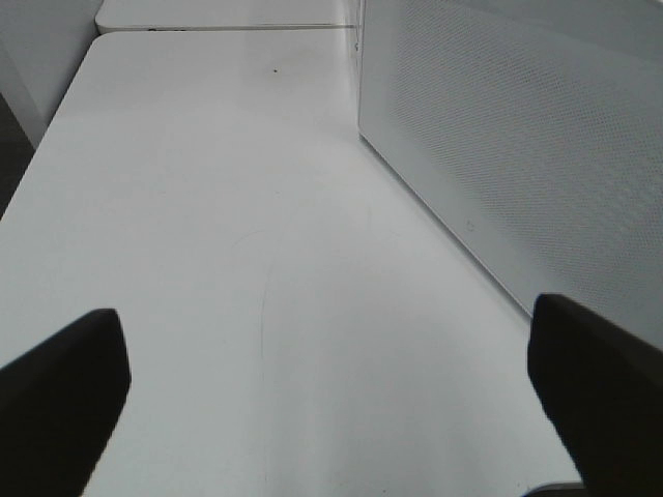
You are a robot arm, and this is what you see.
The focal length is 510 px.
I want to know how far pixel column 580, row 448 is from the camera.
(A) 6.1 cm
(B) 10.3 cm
B
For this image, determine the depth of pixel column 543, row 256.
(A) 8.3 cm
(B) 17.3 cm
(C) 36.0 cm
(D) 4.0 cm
C
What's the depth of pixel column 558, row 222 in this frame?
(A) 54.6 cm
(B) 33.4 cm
B
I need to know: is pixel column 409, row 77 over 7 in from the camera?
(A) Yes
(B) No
A
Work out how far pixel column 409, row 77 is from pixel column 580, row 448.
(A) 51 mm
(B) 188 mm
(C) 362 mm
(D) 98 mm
C
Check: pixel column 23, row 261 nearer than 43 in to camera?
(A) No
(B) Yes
B
